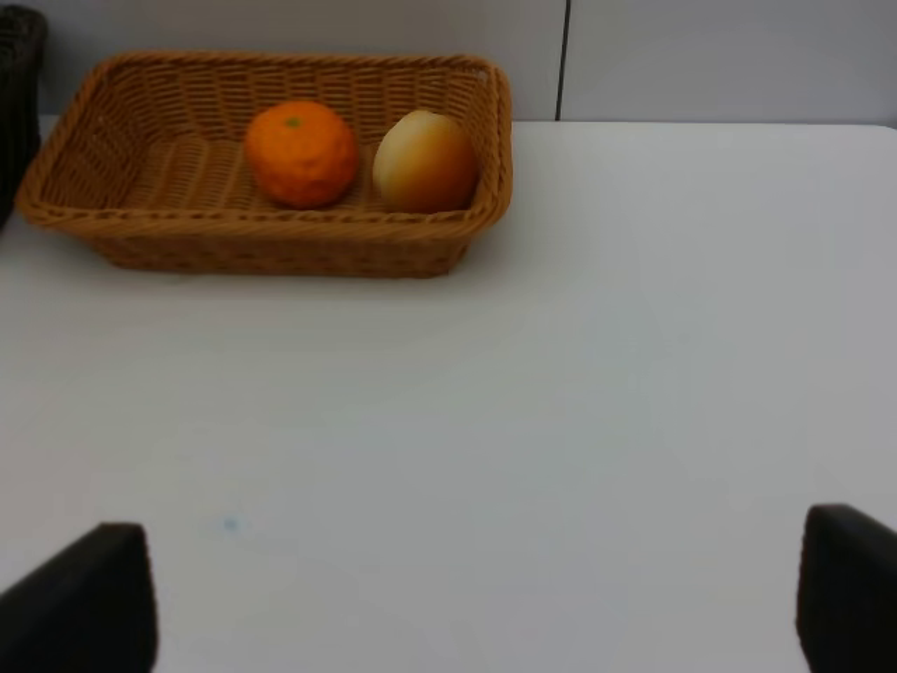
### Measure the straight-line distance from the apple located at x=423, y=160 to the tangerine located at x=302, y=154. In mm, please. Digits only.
87

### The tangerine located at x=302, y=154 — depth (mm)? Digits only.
556

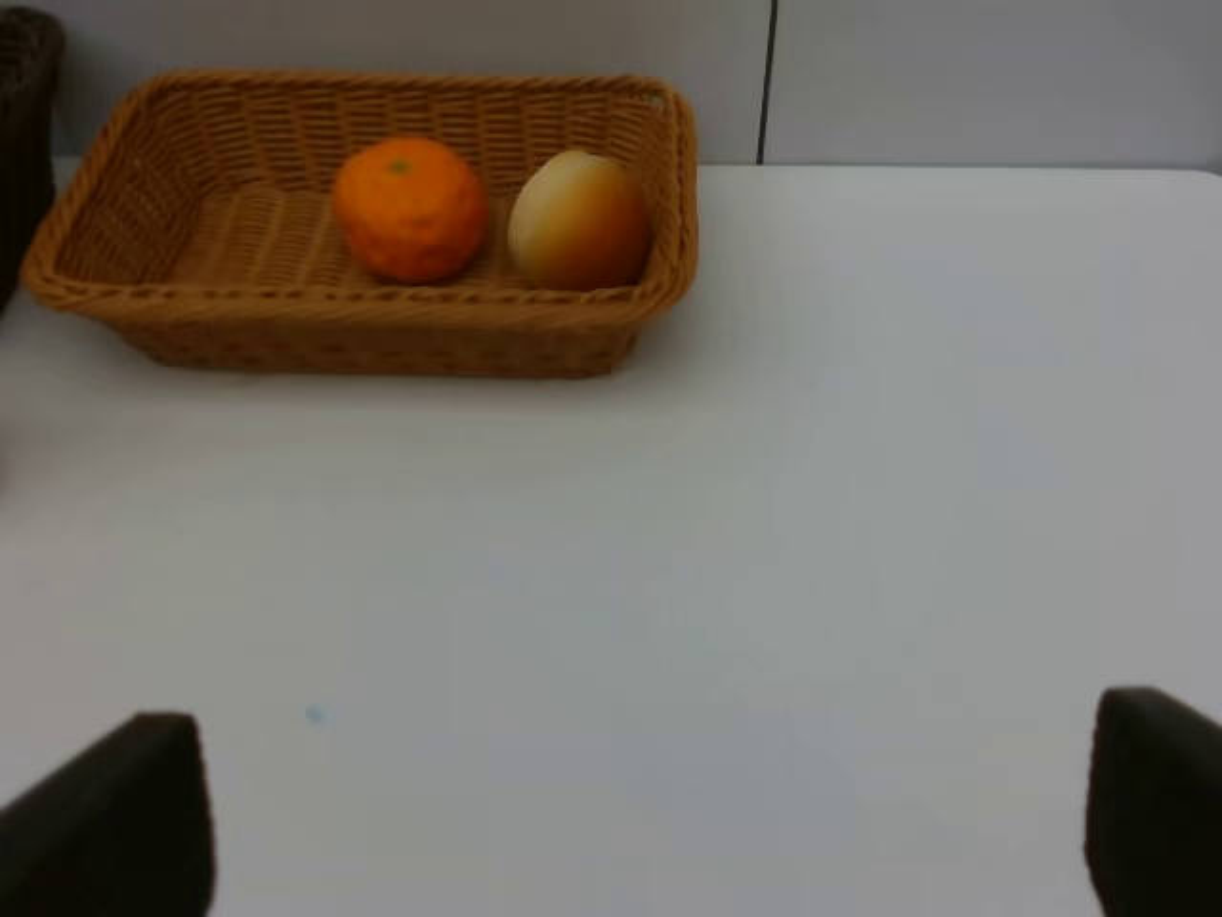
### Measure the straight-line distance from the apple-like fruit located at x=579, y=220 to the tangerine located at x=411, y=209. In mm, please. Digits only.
88

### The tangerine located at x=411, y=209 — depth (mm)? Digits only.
556

